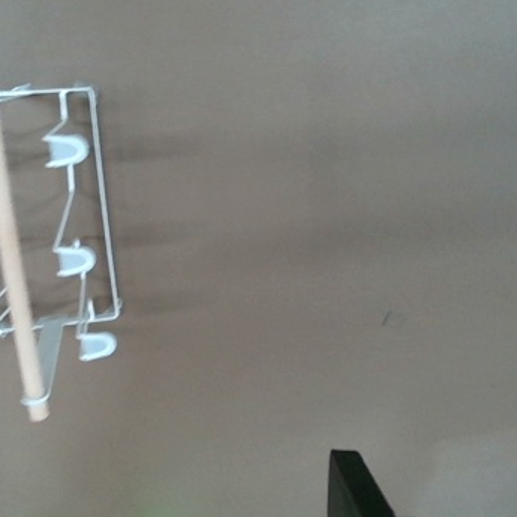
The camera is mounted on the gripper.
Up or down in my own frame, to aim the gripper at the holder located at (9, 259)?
up
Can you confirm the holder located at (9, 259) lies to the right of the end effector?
no
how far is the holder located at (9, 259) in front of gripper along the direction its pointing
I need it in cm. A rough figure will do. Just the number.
24
